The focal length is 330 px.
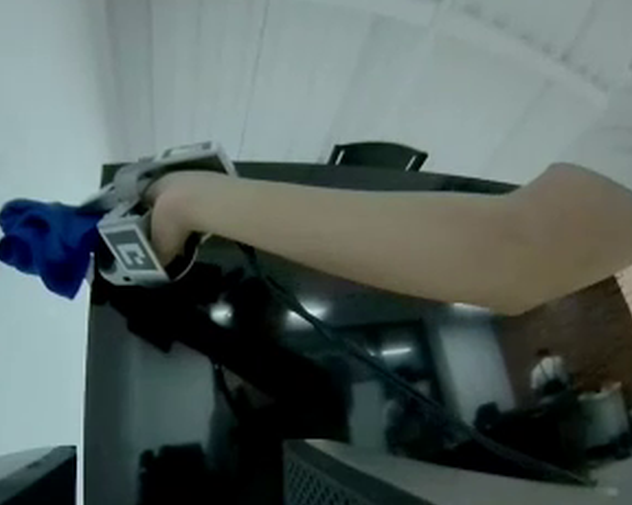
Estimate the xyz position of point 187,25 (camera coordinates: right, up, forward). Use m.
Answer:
(-0.501, 1.059, 1.294)

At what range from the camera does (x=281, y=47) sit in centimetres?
155.5

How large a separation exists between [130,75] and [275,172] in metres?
1.380

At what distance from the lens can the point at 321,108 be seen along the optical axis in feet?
6.373

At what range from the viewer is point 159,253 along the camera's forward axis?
0.800 feet

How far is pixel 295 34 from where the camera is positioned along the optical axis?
152.3cm

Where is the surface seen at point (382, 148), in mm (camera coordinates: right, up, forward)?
(155, 230, 769)

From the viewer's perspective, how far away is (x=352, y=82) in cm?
185.4

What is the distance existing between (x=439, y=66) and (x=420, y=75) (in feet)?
0.429

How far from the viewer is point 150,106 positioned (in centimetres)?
154.3

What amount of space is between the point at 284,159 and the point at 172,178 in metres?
2.010

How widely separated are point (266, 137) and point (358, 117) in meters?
0.578

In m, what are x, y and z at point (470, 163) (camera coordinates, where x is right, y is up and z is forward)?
(1.275, 0.709, 2.785)

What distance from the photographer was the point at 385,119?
2150 mm

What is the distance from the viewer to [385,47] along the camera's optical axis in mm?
1724

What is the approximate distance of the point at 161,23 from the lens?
1232 millimetres
